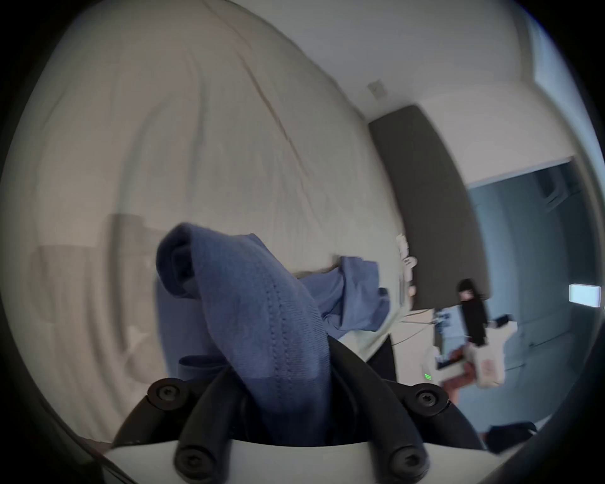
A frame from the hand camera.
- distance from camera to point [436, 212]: 33.1 inches
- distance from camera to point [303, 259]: 11.7 inches
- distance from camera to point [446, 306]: 29.0 inches
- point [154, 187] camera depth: 5.7 inches
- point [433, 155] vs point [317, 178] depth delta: 18.4 inches
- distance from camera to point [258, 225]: 9.6 inches
